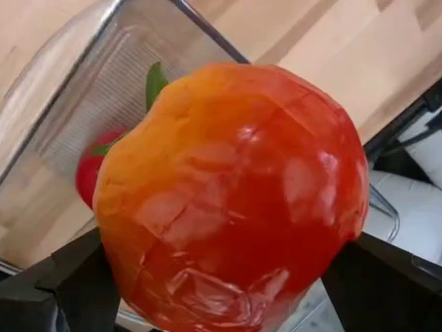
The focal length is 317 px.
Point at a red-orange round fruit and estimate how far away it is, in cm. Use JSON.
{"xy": [229, 198], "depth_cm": 6.9}
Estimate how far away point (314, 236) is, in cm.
7.2
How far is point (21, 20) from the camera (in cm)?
20.3
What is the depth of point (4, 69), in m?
0.213
